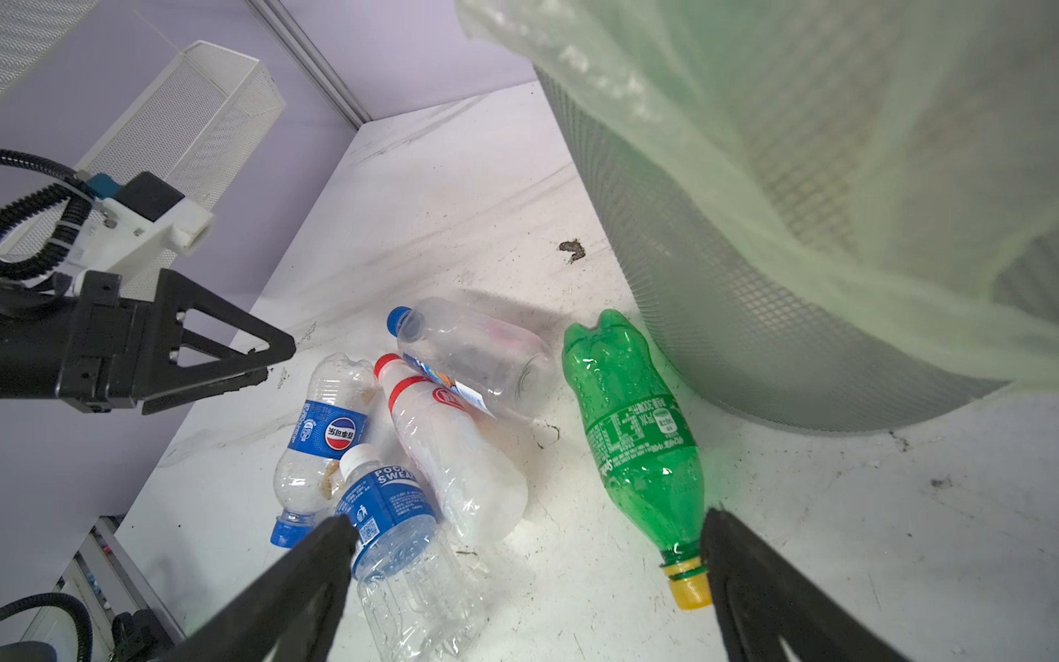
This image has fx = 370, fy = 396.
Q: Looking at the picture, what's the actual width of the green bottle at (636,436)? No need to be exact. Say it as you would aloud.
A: Six centimetres
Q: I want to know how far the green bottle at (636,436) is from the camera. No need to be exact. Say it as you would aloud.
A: Twenty-one centimetres
